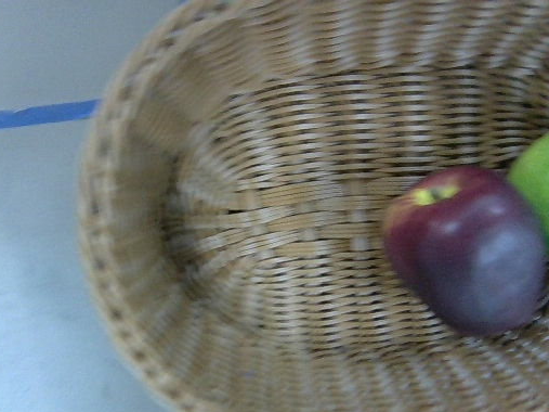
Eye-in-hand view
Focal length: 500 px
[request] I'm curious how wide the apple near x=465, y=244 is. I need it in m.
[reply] 0.085 metres
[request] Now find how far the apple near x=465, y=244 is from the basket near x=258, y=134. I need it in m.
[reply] 0.124 metres
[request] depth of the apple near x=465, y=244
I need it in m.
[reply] 0.236 metres
